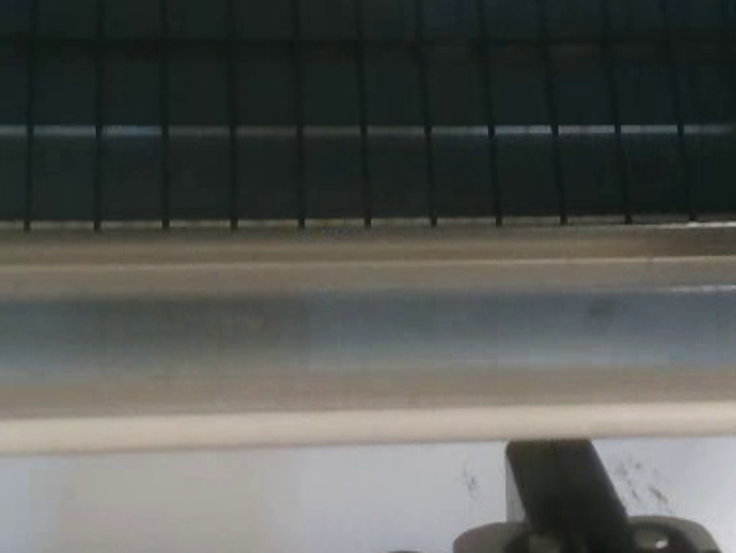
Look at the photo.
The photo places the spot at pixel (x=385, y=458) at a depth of 44 cm.
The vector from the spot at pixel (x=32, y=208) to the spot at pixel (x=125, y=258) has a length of 5 cm.
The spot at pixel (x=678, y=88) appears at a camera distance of 47 cm.
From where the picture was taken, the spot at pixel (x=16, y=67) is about 45 cm away.
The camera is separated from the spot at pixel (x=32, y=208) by 43 cm.
